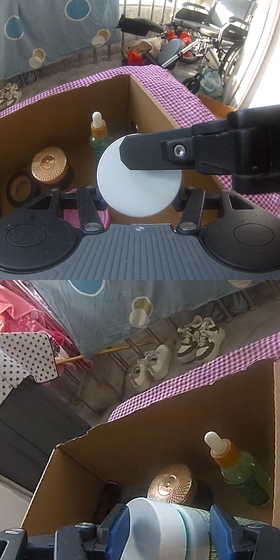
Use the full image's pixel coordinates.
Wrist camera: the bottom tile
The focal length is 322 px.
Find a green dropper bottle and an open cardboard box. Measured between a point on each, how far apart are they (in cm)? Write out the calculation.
Green dropper bottle: pixel (241, 471), depth ≈ 24.6 cm
Open cardboard box: pixel (159, 429), depth ≈ 30.6 cm
Offset across the image ≈ 7.3 cm
Depth offset = 30.6 − 24.6 = 6.0 cm
Straight-line distance = √(offset across the image² + depth offset²) = √(7.3² + 6.0²) = 9.4 cm
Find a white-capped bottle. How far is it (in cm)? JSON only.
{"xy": [155, 550], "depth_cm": 12.4}
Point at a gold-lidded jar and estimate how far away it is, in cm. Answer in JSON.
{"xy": [172, 483], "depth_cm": 30.4}
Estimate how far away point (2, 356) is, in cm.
108.7
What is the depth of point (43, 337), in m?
1.28
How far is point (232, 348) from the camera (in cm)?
133.1
